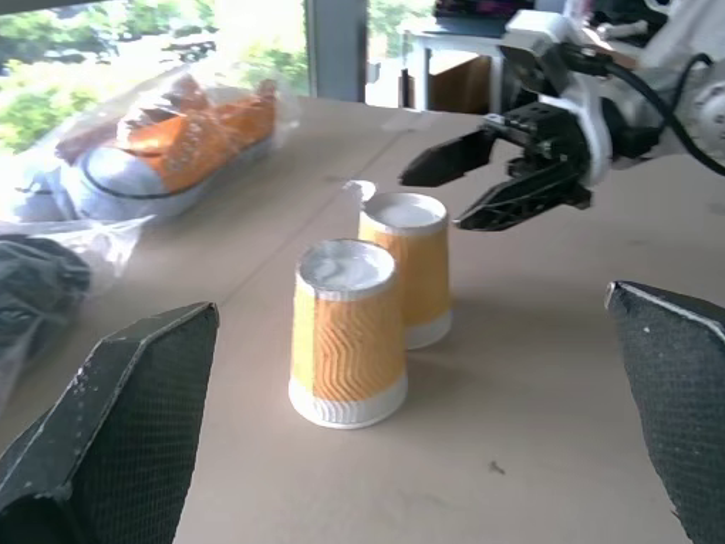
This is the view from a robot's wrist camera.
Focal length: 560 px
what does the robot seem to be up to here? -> it looks like two grippers are handling a couple of upside-down paper cups.
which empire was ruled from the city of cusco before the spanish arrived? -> the inca empire was ruled from cusco.
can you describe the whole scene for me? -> two upside-down paper cups stand close together on a plain brownish tabletop, with dark gripper fingers at the edges of the view and another robot arm reaching in from the upper right. on the left there are clear plastic bags, one holding something orange and grey. big windows in the back show bright greenery outside.
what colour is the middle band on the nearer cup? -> orangey tan
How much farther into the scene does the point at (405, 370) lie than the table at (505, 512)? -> 6.7 cm.
